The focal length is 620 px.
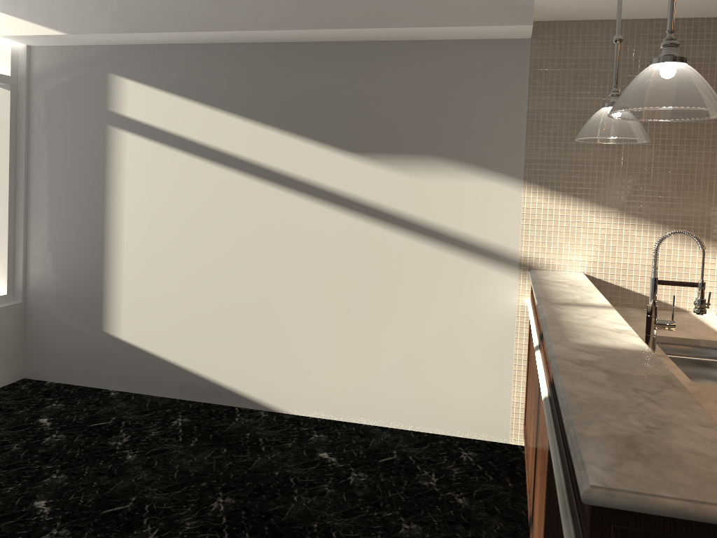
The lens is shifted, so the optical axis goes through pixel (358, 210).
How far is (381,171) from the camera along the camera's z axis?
3971 mm

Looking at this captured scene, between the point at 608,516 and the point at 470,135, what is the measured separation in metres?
2.99

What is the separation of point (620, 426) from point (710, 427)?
0.19 metres

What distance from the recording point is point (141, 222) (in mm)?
4399

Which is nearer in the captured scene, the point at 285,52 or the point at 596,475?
the point at 596,475

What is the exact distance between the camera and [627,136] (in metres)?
2.63

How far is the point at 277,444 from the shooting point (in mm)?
3687

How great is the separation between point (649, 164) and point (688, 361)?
1.33 meters

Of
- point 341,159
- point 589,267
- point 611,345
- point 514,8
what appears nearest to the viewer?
point 611,345

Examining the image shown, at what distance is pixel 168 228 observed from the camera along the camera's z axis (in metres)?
4.35

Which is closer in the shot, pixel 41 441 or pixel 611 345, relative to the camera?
pixel 611 345

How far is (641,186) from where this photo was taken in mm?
3608

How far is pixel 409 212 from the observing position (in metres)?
3.94

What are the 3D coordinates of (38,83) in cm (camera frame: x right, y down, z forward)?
(-236, -94, 456)

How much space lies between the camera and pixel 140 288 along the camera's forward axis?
4415 mm

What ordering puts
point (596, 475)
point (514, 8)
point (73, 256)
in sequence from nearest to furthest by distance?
point (596, 475) → point (514, 8) → point (73, 256)

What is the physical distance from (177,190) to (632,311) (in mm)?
3024

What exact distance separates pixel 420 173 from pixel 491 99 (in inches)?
24.7

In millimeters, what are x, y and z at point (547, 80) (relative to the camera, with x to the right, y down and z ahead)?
(1137, -782, 3711)

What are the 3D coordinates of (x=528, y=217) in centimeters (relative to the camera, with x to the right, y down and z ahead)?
(103, 4, 376)

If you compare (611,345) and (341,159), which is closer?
(611,345)

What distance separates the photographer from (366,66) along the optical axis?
3.97 m

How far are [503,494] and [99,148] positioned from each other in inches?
137
